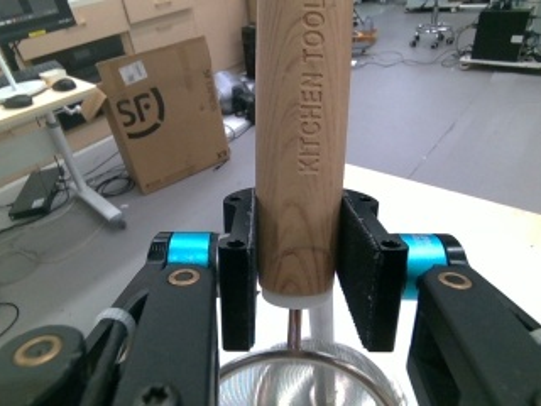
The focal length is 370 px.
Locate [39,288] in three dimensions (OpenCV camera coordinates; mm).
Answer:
(-888, 329, 1383)

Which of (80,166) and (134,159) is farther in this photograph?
(80,166)

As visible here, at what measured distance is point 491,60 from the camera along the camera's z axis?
2850mm

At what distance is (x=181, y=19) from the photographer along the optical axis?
8.900ft

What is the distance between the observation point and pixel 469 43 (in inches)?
131.45

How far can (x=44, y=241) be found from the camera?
1.613 meters

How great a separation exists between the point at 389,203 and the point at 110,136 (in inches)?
91.60

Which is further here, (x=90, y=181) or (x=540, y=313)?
(x=90, y=181)

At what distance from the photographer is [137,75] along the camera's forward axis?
1587mm

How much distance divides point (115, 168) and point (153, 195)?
0.434m

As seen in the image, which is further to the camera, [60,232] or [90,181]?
[90,181]

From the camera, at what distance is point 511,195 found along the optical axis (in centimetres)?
165.2

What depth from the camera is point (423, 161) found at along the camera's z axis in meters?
1.942

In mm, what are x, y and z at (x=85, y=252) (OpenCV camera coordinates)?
(-784, 211, 1530)

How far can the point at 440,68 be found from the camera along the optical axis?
3.050 m

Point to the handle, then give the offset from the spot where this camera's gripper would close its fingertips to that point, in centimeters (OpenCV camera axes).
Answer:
[301,127], offset (0.0, -2.5, -2.7)

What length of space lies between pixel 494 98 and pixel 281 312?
8.683 ft

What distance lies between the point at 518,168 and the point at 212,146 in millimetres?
1540
